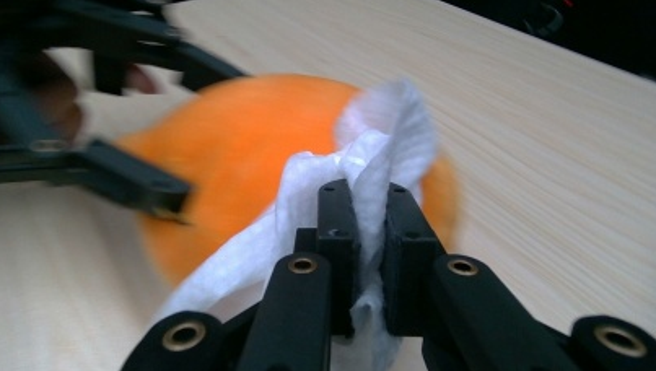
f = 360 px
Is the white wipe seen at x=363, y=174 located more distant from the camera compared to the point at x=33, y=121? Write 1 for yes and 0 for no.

0

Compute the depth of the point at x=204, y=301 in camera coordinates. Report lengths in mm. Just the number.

90

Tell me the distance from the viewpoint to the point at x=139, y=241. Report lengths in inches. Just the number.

8.0

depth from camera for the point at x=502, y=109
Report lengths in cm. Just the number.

31.3

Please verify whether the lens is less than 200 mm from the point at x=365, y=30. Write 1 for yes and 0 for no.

0

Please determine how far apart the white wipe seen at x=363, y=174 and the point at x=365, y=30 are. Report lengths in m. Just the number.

0.377

